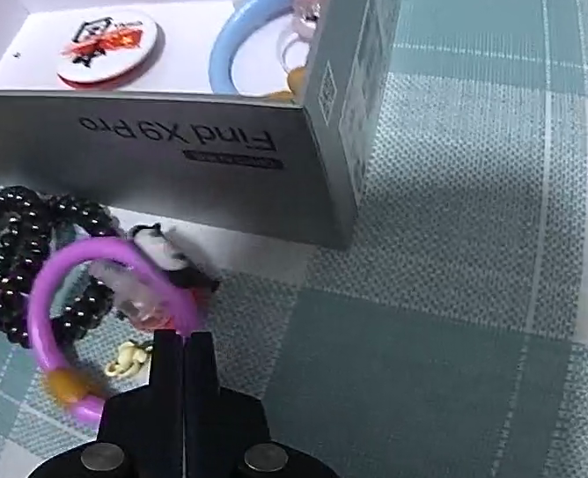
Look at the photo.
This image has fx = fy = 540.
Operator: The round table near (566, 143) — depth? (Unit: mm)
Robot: About 143 mm
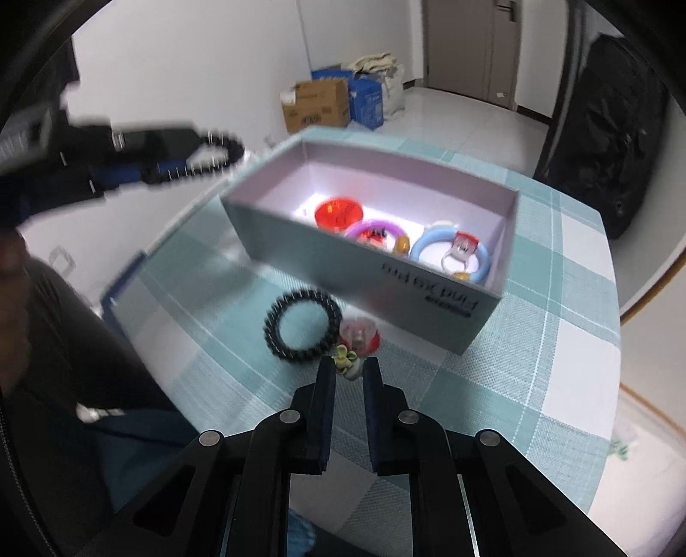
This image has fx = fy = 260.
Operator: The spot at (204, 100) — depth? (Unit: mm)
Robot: About 668 mm
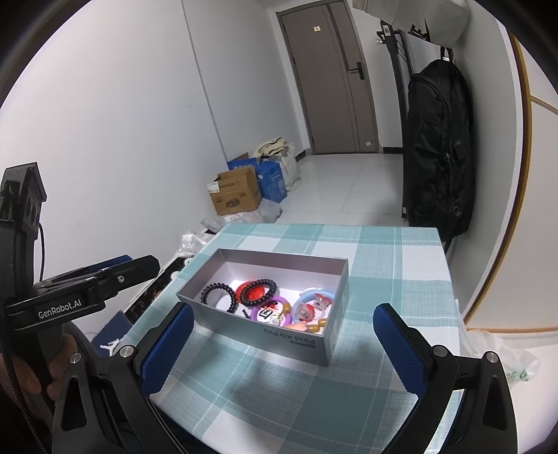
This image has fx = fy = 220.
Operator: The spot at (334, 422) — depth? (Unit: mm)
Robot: About 133 mm
